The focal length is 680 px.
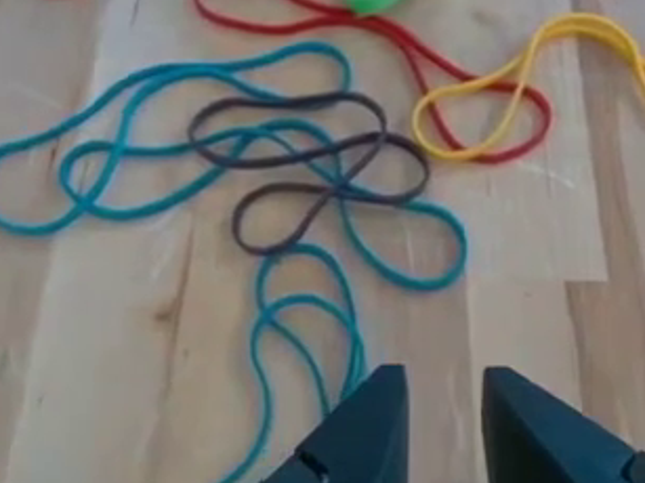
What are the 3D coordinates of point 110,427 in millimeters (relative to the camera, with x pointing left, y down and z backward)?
(61, 54, -201)

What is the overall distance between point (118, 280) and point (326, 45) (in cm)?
11.1

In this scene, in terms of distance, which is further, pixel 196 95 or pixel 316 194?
pixel 196 95

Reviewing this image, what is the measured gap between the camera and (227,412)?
0.198 meters

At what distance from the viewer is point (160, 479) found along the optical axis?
7.56 inches

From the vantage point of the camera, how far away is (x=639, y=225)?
0.682 ft

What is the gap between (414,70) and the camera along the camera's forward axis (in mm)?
246

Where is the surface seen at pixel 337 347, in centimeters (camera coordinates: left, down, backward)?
(-0.5, 3.2, -20.3)

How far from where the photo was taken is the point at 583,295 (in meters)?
0.200

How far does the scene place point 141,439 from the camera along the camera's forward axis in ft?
0.649

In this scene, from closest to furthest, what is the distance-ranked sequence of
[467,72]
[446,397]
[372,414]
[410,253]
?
[372,414]
[446,397]
[410,253]
[467,72]

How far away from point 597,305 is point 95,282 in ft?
0.511

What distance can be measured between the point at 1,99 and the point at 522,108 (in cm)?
18.6

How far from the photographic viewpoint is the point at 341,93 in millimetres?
243

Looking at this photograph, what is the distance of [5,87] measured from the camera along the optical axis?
265 millimetres

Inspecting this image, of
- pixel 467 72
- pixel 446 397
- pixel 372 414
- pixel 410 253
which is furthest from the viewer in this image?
pixel 467 72

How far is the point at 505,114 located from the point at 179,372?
0.135m

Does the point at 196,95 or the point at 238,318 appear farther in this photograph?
the point at 196,95

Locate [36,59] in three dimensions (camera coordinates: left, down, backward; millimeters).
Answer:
(105, -67, -270)

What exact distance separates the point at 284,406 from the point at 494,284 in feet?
0.238

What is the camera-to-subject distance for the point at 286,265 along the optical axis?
217 mm

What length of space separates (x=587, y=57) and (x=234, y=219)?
0.136 meters
